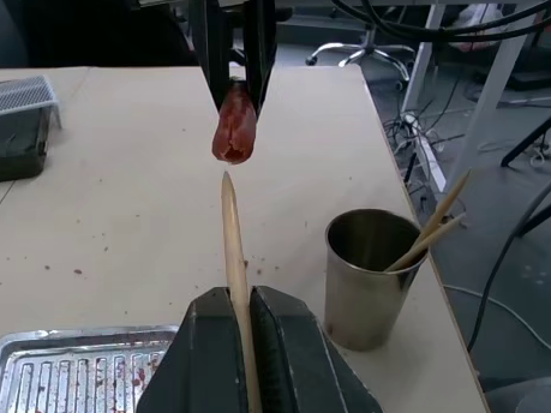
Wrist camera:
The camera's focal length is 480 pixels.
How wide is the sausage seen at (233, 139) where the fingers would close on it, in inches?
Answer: 0.6 in
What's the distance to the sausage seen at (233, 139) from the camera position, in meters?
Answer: 0.197 m
